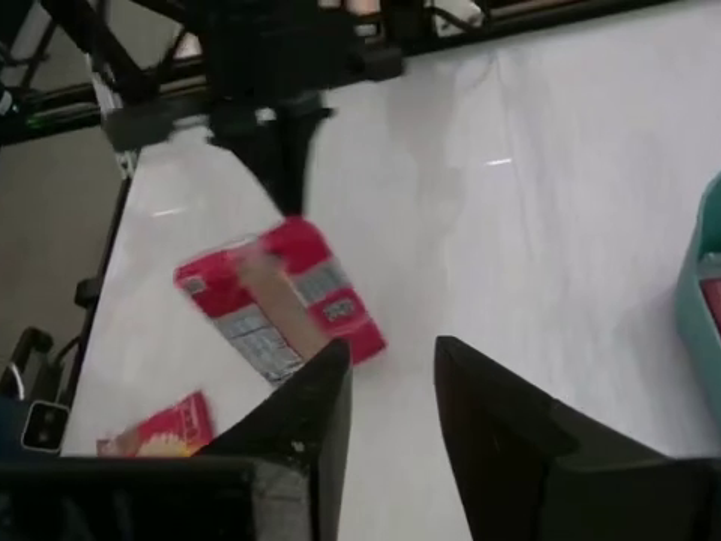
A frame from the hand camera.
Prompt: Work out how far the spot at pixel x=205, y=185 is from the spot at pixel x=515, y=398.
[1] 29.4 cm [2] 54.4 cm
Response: [2]

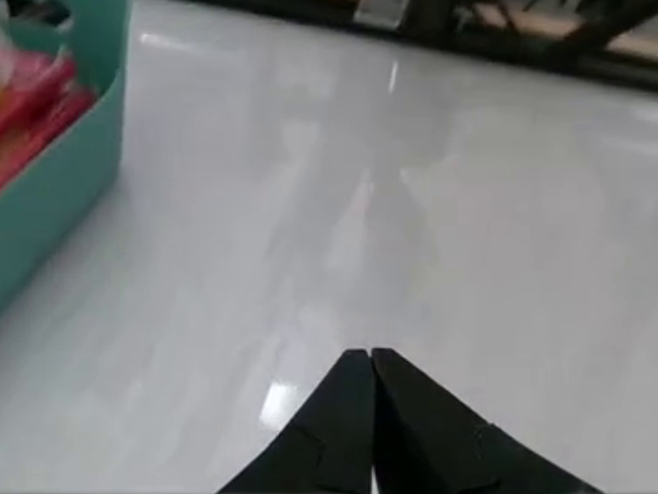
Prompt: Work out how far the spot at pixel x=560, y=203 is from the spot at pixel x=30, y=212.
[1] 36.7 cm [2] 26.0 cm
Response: [1]

